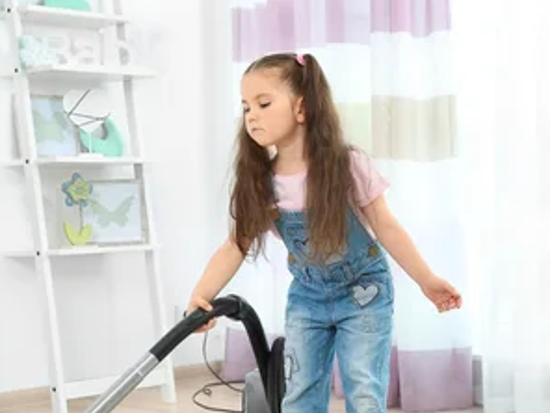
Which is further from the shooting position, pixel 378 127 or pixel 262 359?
pixel 378 127

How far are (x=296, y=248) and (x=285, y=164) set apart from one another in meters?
0.16

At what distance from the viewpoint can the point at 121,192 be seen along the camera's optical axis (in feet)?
10.9

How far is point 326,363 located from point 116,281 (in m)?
1.50

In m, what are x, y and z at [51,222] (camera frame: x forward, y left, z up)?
(3.28, 0.67, -0.05)

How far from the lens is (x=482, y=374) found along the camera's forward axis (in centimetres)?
289

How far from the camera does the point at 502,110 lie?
2.75 m

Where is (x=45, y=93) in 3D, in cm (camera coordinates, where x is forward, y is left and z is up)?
(330, 69, 34)

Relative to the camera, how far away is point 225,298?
6.37 feet

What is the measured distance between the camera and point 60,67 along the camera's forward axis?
308cm

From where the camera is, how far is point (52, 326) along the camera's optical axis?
3.07m

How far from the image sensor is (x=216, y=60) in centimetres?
371

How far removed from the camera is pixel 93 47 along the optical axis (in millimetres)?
3446

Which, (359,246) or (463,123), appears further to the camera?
(463,123)

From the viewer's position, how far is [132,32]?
3572 mm

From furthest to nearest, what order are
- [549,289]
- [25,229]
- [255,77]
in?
1. [25,229]
2. [549,289]
3. [255,77]

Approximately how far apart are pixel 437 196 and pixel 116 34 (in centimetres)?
120

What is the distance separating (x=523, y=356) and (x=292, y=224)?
94cm

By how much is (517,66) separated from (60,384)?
1502 mm

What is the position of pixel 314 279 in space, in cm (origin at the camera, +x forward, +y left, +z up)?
(207, -8, -14)

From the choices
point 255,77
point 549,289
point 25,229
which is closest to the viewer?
point 255,77

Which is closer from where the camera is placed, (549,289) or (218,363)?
(549,289)

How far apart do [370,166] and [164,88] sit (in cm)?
173
